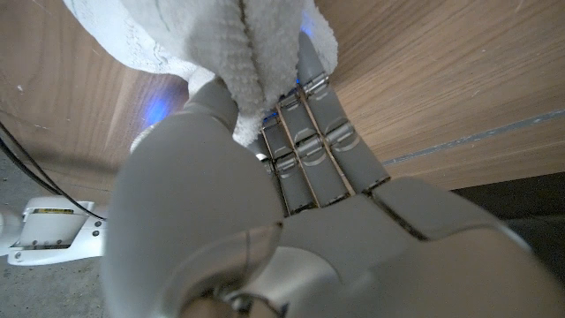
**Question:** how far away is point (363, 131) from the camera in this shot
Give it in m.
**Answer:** 0.266 meters

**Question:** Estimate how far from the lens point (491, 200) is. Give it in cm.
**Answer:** 41.4 centimeters

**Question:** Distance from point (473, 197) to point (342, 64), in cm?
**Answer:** 48.5 centimeters

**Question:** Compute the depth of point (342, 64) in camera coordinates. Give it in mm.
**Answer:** 174 millimeters

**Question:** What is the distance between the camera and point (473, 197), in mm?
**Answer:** 438 millimeters

